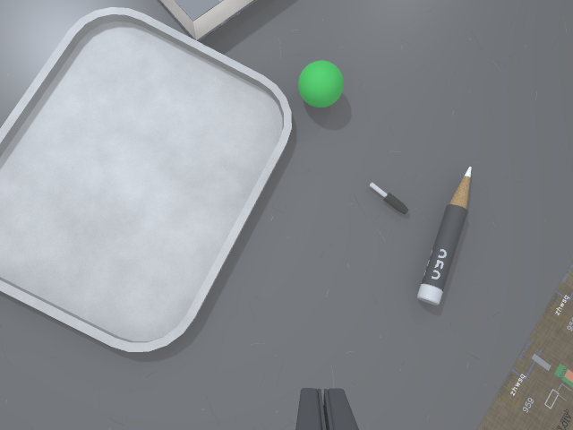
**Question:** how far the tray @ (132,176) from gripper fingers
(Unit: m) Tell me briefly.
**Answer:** Straight-line range from the fingertips to the tray @ (132,176): 0.310 metres.

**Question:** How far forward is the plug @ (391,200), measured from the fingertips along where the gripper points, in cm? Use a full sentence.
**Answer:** Along the gripper's pointing direction, the plug @ (391,200) lies ahead of the fingertips by 28.7 centimetres.

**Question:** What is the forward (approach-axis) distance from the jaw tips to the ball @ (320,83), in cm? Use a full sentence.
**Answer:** The gripper's remaining advance to be level with the ball @ (320,83) is 28.9 centimetres.

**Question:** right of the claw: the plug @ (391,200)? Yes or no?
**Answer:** yes

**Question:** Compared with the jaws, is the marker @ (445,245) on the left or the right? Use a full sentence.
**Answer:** Horizontally, the marker @ (445,245) is offset from the gripper to the right.

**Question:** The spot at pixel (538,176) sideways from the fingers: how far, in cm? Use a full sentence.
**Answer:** I need to move sideways to line up with the spot at pixel (538,176), and the move is 23.0 centimetres right.

